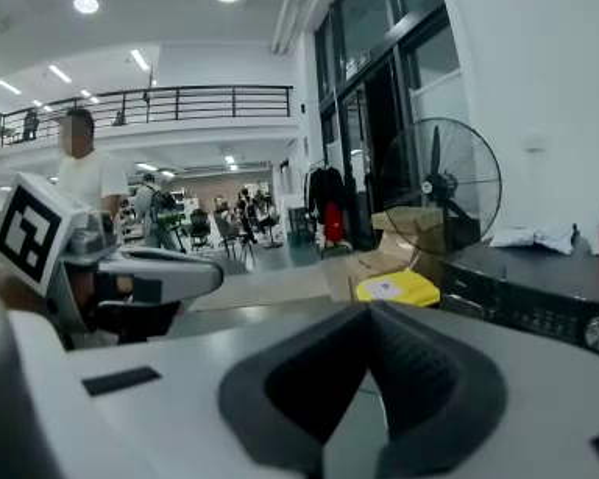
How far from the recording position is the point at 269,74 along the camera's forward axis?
491.2cm

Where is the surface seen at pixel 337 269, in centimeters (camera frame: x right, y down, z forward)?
(49.6, 40.4, 316.5)

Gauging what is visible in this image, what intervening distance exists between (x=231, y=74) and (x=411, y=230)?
5484 mm

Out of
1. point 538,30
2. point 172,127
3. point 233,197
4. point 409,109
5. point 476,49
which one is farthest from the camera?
point 233,197

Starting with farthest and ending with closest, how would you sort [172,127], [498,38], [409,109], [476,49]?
1. [172,127]
2. [409,109]
3. [476,49]
4. [498,38]

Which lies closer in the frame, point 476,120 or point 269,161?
point 476,120

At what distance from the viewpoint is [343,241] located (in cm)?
390.0

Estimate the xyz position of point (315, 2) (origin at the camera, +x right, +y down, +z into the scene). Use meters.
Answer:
(0.006, -4.263, 2.983)

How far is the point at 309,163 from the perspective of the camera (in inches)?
176.28

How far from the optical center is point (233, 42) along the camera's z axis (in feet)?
15.013

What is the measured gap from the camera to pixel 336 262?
11.220ft

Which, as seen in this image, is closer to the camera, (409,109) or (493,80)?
(493,80)

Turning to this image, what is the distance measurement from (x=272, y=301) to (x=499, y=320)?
2315 mm

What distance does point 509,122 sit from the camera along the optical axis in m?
0.824

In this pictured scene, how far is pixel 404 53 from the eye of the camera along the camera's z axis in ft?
5.951

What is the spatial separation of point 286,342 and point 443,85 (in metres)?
2.303

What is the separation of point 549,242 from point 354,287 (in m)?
1.493

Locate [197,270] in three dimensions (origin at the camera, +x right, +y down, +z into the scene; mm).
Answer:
(-86, 28, 206)

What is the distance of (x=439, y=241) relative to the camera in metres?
1.657

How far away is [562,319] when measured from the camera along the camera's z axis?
0.975ft

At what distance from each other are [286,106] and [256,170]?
6.089 ft

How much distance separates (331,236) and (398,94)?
2.246m

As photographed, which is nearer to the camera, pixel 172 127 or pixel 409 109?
pixel 409 109
